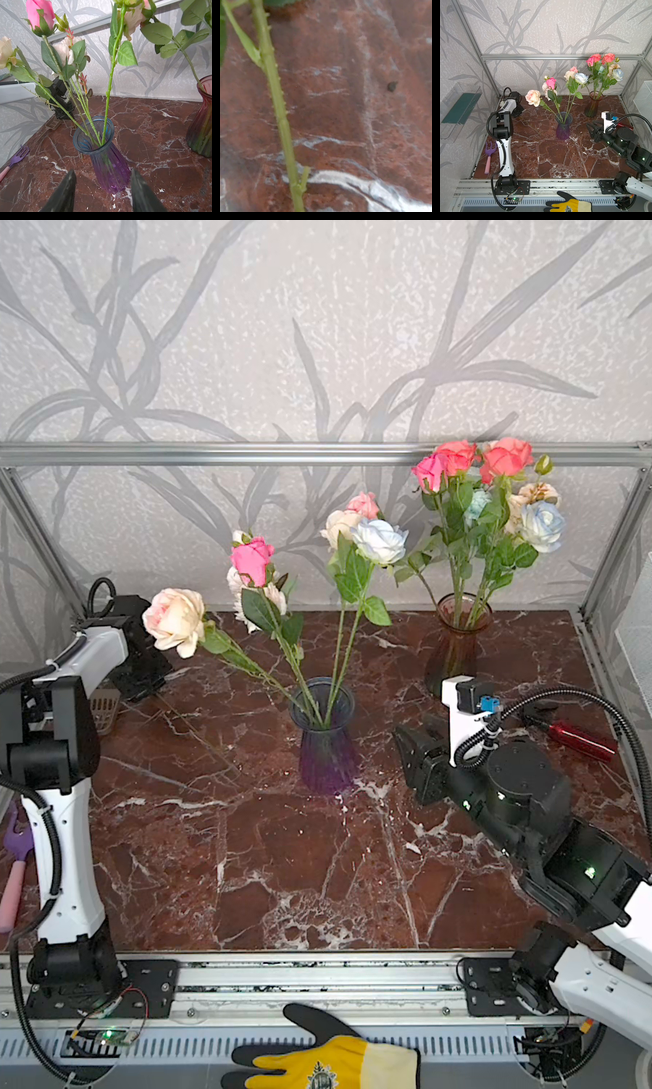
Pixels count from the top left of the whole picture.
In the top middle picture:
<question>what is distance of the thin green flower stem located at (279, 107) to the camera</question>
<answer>83 mm</answer>
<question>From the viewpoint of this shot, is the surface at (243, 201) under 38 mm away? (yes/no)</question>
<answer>no</answer>
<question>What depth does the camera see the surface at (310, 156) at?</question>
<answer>90 mm</answer>
